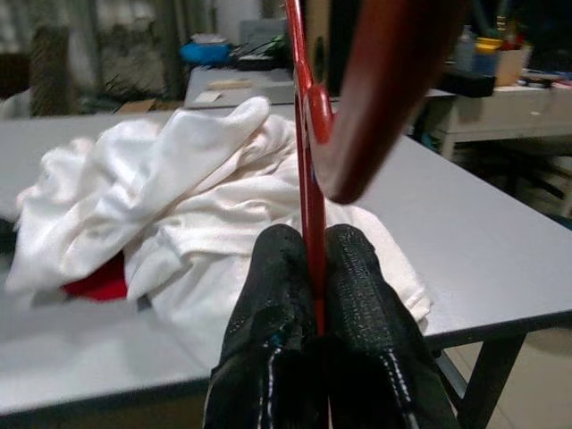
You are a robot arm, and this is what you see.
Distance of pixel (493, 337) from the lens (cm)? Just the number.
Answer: 25.0
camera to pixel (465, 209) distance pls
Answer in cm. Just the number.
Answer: 39.7
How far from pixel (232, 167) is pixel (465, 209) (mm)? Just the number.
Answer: 270
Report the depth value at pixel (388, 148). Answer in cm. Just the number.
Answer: 5.0
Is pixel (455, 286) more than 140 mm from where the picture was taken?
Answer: yes
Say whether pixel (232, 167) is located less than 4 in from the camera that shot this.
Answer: no
